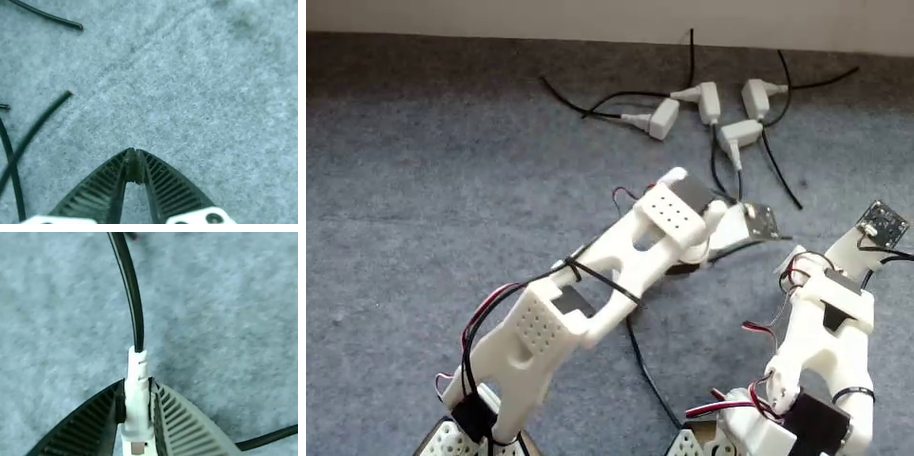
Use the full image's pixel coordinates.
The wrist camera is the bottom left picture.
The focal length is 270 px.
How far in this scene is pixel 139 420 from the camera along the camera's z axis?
130 mm

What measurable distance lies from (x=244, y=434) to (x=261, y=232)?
0.362 ft

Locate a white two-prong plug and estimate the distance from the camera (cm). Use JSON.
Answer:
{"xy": [137, 415], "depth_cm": 13.0}

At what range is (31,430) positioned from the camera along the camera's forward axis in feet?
0.523

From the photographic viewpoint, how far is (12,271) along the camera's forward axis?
0.118m

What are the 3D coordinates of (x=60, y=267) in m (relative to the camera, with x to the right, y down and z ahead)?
(-0.038, -0.033, 0.117)

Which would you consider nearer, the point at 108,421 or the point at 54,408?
the point at 108,421

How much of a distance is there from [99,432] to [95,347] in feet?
0.158

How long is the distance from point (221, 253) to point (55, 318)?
0.262 feet

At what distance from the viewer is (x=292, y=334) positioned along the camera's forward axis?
132 millimetres

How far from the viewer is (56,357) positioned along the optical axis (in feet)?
0.451

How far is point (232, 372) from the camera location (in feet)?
0.464

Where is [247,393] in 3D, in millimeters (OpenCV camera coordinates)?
(53, 27, 147)

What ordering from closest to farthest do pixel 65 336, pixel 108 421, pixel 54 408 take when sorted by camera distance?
pixel 108 421 < pixel 65 336 < pixel 54 408

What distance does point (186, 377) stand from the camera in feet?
0.468

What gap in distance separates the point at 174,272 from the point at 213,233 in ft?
0.070

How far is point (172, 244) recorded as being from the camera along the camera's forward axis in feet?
0.371

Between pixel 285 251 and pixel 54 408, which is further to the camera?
pixel 54 408
